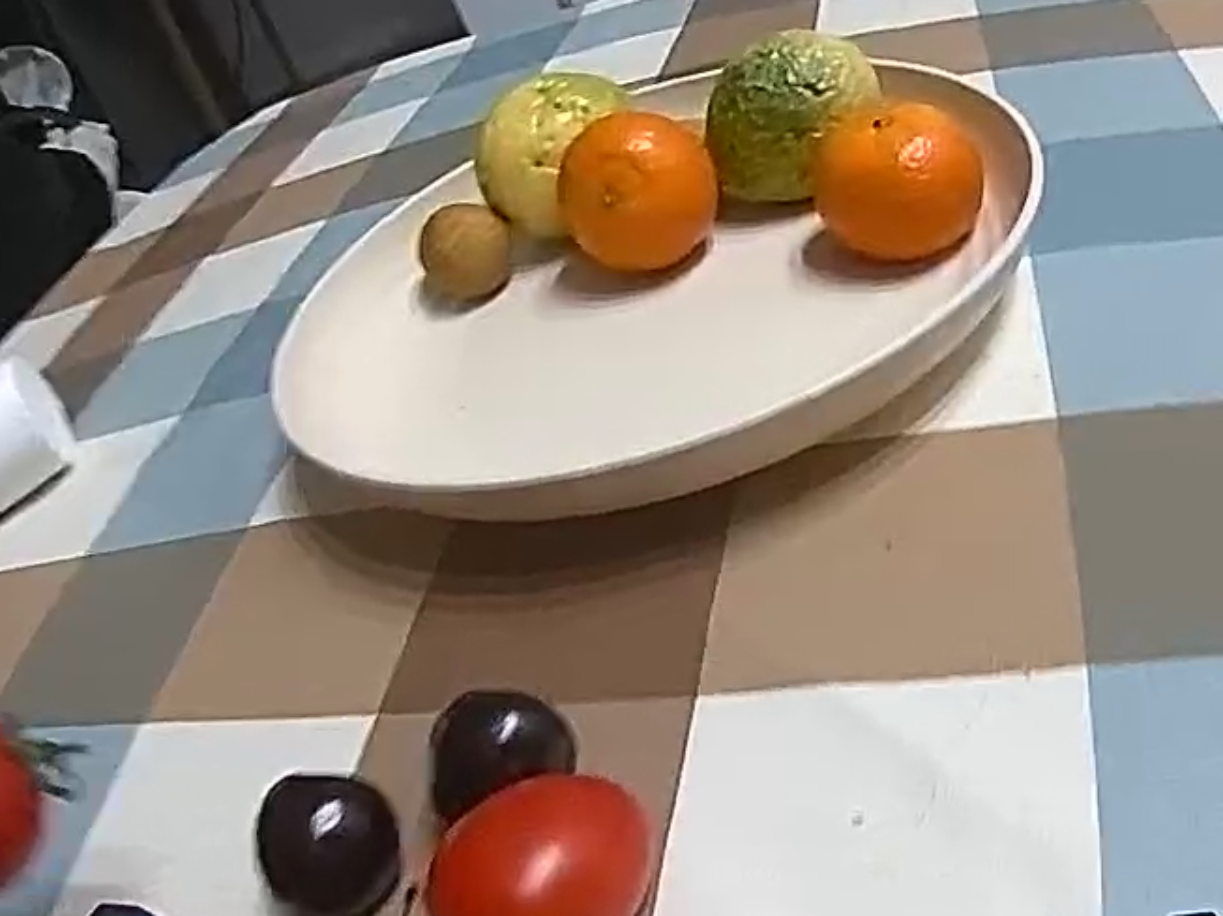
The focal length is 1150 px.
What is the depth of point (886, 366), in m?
0.200
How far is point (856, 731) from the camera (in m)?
0.178
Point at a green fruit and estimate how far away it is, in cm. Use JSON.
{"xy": [772, 105], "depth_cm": 27.3}
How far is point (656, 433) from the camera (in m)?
0.246
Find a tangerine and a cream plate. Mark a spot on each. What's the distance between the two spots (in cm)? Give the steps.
Tangerine: at (637, 180), depth ≈ 27.0 cm
Cream plate: at (585, 392), depth ≈ 26.7 cm
Difference across the image ≈ 5.6 cm
Depth difference = 27.0 - 26.7 = 0.3 cm
Straight-line distance = √(difference across the image² + depth difference²) = √(5.6² + 0.3²) = 5.6 cm
